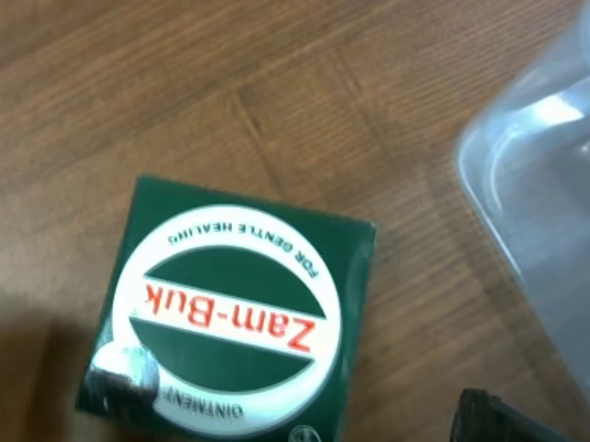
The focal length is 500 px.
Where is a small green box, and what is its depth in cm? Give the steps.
Location: (223, 361)
Edge pixels: (111, 288), (354, 349)
Span in the image = sqrt((354 - 111)^2 + (349 - 288)^2) = 251 px
Real span: about 6.3 cm
Depth = focal length * real span / span in the image = 500 * 6.3 / 251 = 12.5 cm
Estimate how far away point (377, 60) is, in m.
0.165
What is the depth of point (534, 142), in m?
0.159
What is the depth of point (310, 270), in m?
0.125
